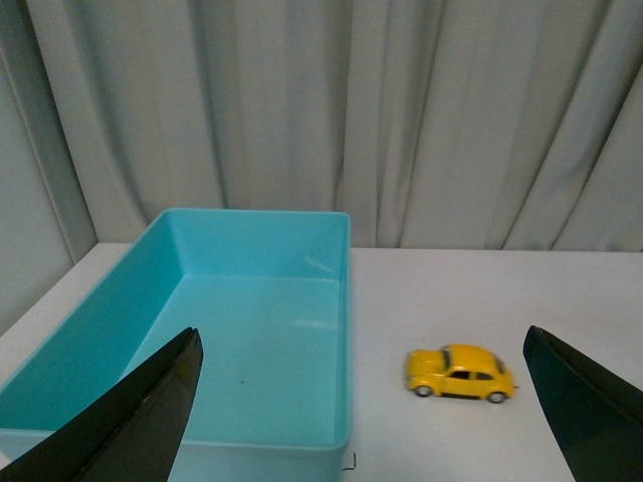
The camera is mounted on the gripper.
Give the horizontal offset in the image from the fingertips to the yellow beetle toy at pixel (461, 373). Measure in cm. Answer in JSON. Positive means right. Answer: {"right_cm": 12.4}
what depth is the yellow beetle toy at pixel (461, 373) at
Measure in cm. Answer in JSON. Answer: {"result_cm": 37.7}
If I want the jaws centered on the yellow beetle toy at pixel (461, 373) vertically in the wrist view, how far up or down do I go? Measure in cm. Answer in JSON. Count down as positive. Answer: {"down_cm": 22.3}
